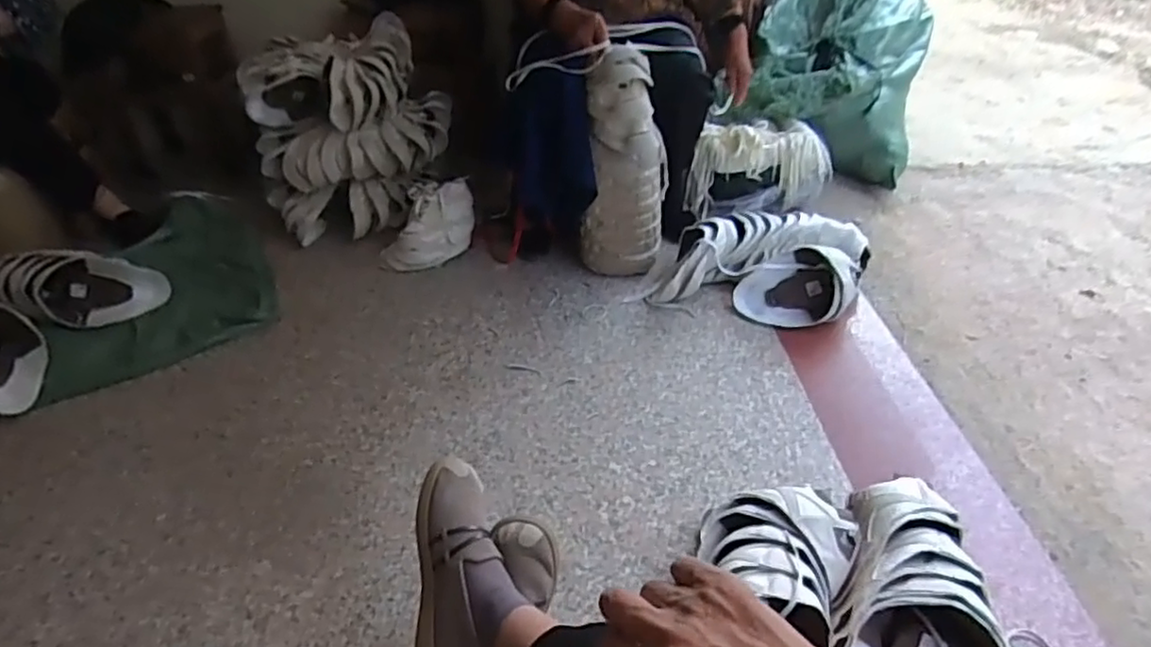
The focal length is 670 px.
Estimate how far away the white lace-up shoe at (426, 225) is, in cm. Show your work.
Opposite edges: (427, 182), (427, 269)
Actual size across the view ≈ 20.1 cm
Size in pixels = 269 - 182 = 87 px
Distance = focal length · actual size / size in pixels = 670 · 20.1 / 87 = 154.8 cm
